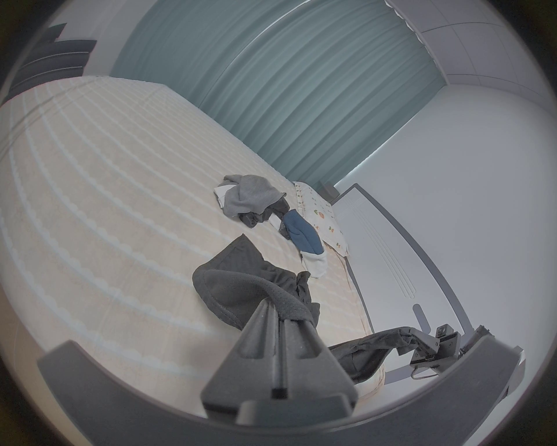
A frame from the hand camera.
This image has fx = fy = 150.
The spot at (x=357, y=161) is farther from the camera than the spot at (x=184, y=217) by 1.200 meters.
Of the spot at (x=356, y=212) and the spot at (x=256, y=251), the one in front from the camera's view is the spot at (x=256, y=251).
In camera coordinates, the spot at (x=405, y=283) has a depth of 0.586 meters.
The camera sees the spot at (x=235, y=246) at a depth of 0.370 meters.
The estimated distance from the spot at (x=235, y=246) to the spot at (x=271, y=162) is 1.391 meters.
The spot at (x=271, y=162) sits 1.566 meters from the camera.
